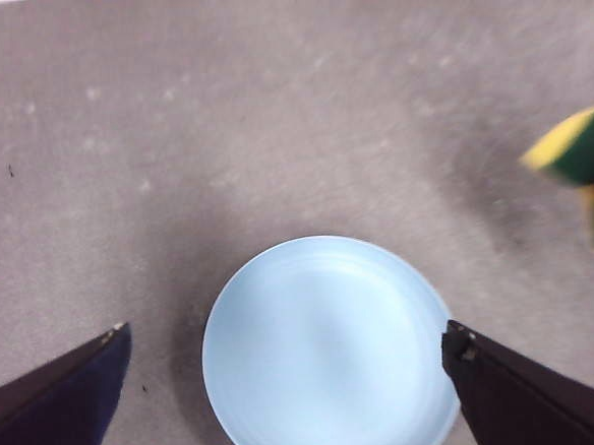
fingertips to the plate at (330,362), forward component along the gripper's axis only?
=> 20.2 cm forward.
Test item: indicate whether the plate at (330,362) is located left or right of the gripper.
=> Right for the plate at (330,362).
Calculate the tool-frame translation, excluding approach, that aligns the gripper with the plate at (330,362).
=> Go 3.4 cm right and 14.9 cm down.
